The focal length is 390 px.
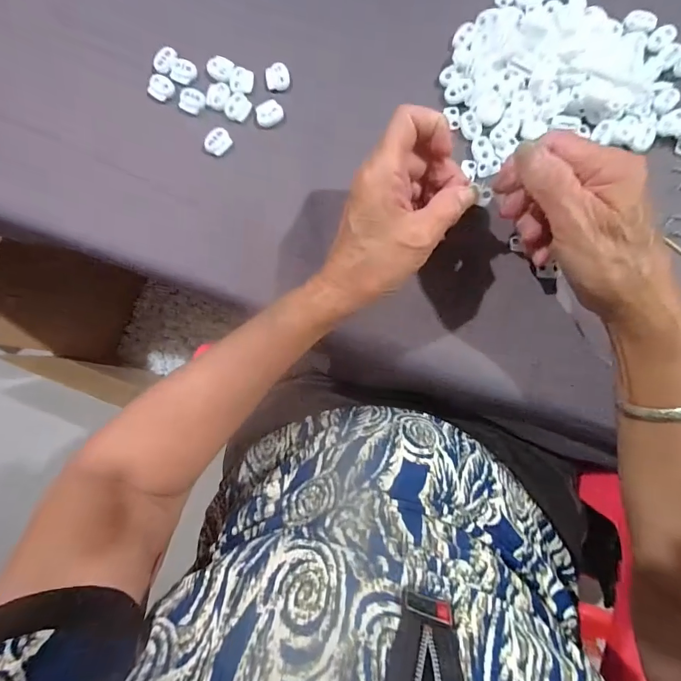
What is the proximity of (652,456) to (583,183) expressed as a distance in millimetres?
173

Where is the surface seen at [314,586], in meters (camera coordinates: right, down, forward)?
(-0.013, 0.127, 0.202)

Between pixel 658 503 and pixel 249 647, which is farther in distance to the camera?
pixel 658 503

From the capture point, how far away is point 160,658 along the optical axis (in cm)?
17.1

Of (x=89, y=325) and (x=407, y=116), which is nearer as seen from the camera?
(x=407, y=116)

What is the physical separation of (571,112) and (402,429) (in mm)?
282

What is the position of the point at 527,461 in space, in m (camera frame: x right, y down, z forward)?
(0.180, 0.117, 0.376)

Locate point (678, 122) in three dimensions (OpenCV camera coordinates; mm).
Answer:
(252, -163, 291)

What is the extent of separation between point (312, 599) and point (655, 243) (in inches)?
10.27

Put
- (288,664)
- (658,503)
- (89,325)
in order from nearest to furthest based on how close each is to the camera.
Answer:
(288,664) < (658,503) < (89,325)

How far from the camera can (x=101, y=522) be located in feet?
0.781

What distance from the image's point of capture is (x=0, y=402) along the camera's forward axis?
1064 millimetres

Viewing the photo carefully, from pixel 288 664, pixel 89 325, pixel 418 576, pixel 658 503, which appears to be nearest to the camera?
pixel 288 664

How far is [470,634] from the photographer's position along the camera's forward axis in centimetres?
19.9

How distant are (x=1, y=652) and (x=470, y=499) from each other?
0.880 feet

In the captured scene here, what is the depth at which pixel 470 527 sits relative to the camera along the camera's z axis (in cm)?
27.1

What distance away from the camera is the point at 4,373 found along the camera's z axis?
105.3 cm

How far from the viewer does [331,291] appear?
24.5 cm

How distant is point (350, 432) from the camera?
0.329 m

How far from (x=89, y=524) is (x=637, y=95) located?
1.573ft

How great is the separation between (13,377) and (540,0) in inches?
53.45

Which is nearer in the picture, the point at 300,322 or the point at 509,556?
the point at 300,322

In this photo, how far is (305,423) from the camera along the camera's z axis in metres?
0.359
